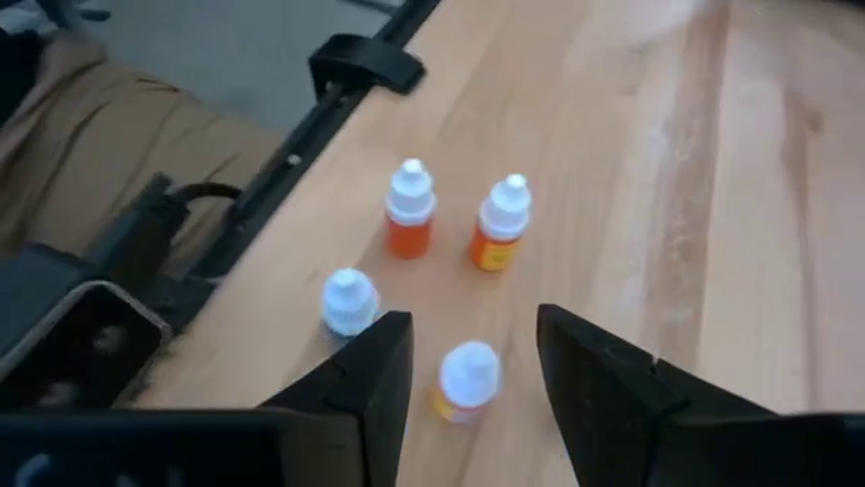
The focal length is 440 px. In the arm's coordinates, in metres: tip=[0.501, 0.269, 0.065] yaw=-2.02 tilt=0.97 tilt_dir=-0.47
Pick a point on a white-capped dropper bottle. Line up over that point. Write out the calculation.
White-capped dropper bottle: at (349, 295)
Spot straight below the gripper: (469, 349)
Error right in the picture ≈ -0.035 m
Error up in the picture ≈ 0.015 m
Picture right, in the arm's axes = (cos(yaw), sin(yaw)) = (cos(-2.02), sin(-2.02)) = (-0.434, -0.901)
Picture up, in the arm's axes = (-sin(yaw), cos(yaw)) = (0.901, -0.434)
Move = error right · picture right + error up · picture up = -0.035 · (-0.434, -0.901) + 0.015 · (0.901, -0.434) = (0.029, 0.025) m
Target = tip + move = (0.501, 0.269) + (0.029, 0.025) = (0.530, 0.294) m
Distance to move = √(0.029² + 0.025²) = 0.038 m
Lined up before the move (within 0.02 m)? 0.038 ≥ 0.02, so no
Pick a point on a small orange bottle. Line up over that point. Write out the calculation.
Small orange bottle: at (410, 203)
Spot straight below the gripper: (469, 349)
Error right in the picture ≈ -0.019 m
Error up in the picture ≈ 0.055 m
Picture right, in the arm's axes = (cos(yaw), sin(yaw)) = (cos(-2.02), sin(-2.02)) = (-0.434, -0.901)
Picture up, in the arm's axes = (-sin(yaw), cos(yaw)) = (0.901, -0.434)
Move = error right · picture right + error up · picture up = -0.019 · (-0.434, -0.901) + 0.055 · (0.901, -0.434) = (0.058, -0.007) m
Target = tip + move = (0.501, 0.269) + (0.058, -0.007) = (0.559, 0.262) m
Distance to move = √(0.058² + (-0.007)²) = 0.058 m
Lined up before the move (within 0.02 m)? 0.058 ≥ 0.02, so no
